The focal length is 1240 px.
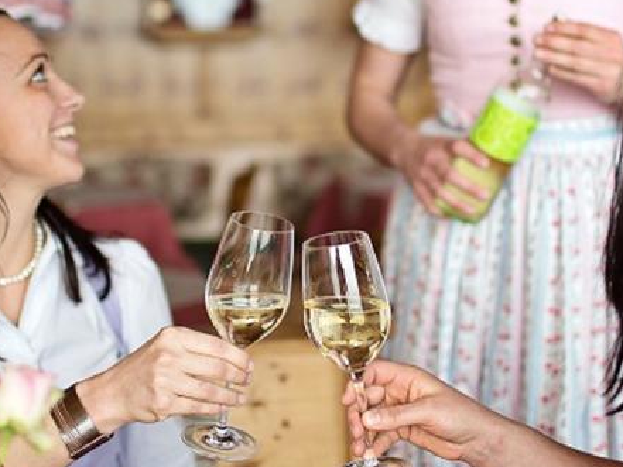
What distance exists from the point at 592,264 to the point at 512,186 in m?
0.19

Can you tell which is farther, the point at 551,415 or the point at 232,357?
the point at 551,415

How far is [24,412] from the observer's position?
783 millimetres

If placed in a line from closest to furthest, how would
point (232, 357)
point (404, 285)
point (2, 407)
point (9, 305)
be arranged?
point (2, 407), point (232, 357), point (9, 305), point (404, 285)

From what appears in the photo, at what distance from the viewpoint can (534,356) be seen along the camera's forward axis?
2.03 m

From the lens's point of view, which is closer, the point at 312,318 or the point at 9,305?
the point at 312,318

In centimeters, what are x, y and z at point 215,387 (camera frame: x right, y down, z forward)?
(-10, 16, 130)

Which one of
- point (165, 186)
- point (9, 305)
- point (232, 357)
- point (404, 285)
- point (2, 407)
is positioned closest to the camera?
point (2, 407)

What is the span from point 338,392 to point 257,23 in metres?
4.58

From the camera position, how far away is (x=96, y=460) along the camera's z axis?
183 cm

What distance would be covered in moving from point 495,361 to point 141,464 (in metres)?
0.62

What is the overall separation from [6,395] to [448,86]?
1.54 m

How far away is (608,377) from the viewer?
1.27 m

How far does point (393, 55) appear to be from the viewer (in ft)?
7.73

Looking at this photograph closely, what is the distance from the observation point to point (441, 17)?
2.16 metres

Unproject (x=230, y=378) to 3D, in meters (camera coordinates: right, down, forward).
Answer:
(-0.08, 0.15, 1.30)

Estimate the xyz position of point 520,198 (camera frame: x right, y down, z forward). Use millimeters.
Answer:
(348, -59, 2055)

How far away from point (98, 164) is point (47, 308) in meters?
4.56

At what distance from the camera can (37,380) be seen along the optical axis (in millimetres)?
795

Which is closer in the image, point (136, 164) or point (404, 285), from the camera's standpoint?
point (404, 285)

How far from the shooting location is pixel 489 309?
2.10 m

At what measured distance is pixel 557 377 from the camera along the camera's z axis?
201cm

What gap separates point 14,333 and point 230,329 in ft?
1.66
